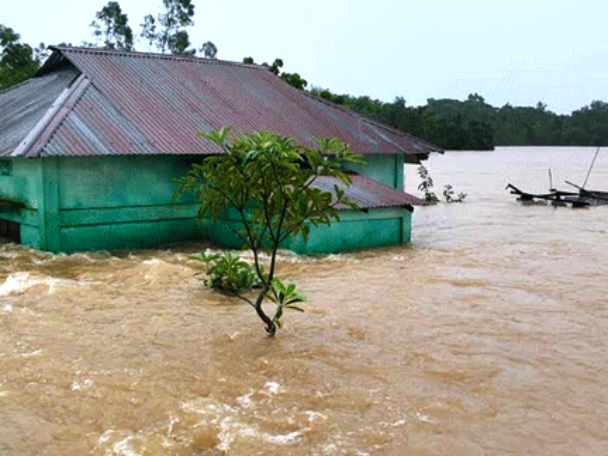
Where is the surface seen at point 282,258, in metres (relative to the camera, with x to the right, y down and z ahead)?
(-0.37, 0.52, 13.23)

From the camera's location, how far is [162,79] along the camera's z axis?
17.5 meters

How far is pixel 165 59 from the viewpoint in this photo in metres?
18.7

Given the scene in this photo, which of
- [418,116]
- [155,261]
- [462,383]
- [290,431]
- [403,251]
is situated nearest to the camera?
[290,431]

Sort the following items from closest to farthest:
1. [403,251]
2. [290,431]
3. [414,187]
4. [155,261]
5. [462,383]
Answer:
[290,431]
[462,383]
[155,261]
[403,251]
[414,187]

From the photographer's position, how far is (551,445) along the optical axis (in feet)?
17.8

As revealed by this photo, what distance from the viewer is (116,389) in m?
6.47

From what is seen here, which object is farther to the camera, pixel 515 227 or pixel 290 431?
pixel 515 227

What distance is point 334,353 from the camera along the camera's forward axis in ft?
25.0

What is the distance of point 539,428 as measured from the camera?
5747 mm

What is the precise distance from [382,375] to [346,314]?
98.0 inches

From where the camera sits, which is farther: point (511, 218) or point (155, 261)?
point (511, 218)

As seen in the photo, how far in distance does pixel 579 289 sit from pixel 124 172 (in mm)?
8324

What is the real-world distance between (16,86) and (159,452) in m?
16.7

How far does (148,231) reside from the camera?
14.7m

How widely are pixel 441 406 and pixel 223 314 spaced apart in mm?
3723

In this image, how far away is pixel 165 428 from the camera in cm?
564

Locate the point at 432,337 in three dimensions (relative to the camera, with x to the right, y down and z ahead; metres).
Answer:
(1.44, 1.22, 8.48)

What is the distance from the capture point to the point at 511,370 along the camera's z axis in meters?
7.26

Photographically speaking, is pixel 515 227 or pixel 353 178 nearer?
pixel 353 178

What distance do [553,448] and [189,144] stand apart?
10.7 metres

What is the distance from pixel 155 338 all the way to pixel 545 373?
13.1 feet

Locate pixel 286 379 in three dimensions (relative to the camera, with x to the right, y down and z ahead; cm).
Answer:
(-15, 133, 678)
